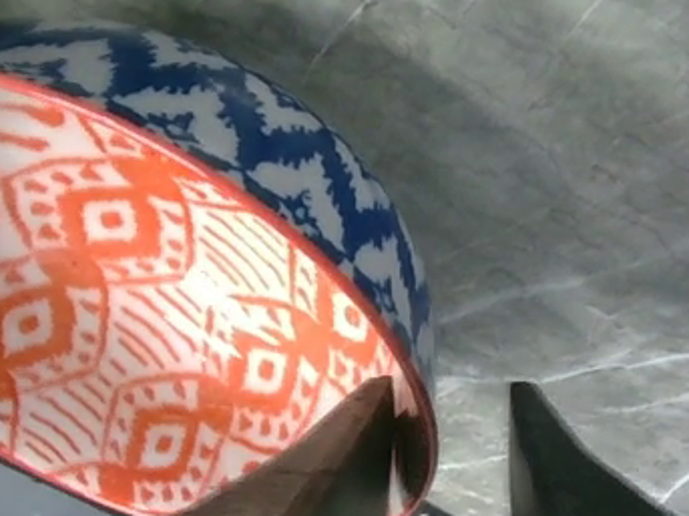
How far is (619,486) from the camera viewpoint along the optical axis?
0.09m

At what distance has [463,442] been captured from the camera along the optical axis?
0.734 ft

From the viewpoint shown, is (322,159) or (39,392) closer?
(322,159)

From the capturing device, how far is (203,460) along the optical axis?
184 mm

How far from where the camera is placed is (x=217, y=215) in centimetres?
17.7

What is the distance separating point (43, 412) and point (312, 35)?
10.1cm

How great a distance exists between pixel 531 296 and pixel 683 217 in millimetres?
40

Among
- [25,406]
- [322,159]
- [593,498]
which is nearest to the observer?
[593,498]

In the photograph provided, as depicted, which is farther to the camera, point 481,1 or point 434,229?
point 434,229

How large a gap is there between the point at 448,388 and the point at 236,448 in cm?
5.8

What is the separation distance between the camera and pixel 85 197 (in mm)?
176

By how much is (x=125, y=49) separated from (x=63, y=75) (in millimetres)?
12

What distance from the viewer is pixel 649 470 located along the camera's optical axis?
202 mm

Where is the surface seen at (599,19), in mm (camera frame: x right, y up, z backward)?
(41, 39, -125)

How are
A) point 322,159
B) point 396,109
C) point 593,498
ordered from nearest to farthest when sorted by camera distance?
1. point 593,498
2. point 322,159
3. point 396,109

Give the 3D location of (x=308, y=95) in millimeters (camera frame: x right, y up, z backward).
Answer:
(-6, 31, -158)

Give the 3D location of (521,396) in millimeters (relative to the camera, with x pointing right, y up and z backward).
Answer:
(29, -23, -129)

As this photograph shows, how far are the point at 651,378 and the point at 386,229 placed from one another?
9.3 cm

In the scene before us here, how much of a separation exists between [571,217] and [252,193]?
0.08 meters

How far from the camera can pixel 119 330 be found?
0.19 meters

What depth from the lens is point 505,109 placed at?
0.14 m

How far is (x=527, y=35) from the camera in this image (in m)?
0.13

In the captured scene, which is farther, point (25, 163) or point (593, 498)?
point (25, 163)
